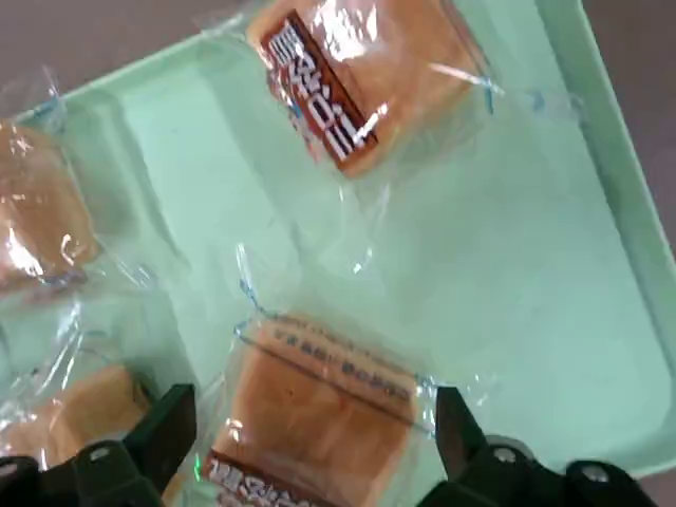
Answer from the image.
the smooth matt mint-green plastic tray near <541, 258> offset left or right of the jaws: Right: 103 mm.
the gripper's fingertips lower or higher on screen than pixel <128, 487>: Higher.
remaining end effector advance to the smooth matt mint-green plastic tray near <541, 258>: 46 mm.
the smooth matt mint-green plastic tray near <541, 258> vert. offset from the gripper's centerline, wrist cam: Up: 46 mm.
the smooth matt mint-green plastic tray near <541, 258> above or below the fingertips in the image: Above.
